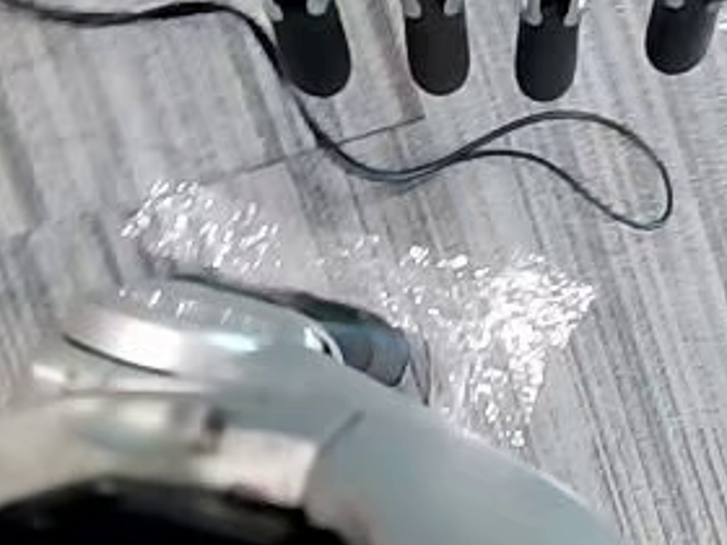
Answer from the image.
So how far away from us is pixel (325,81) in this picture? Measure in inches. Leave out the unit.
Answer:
6.2
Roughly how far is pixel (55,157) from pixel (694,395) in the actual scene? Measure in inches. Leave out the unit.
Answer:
20.0
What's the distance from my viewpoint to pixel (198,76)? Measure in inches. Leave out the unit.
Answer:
22.6
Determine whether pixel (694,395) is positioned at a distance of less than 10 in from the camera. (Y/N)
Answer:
N
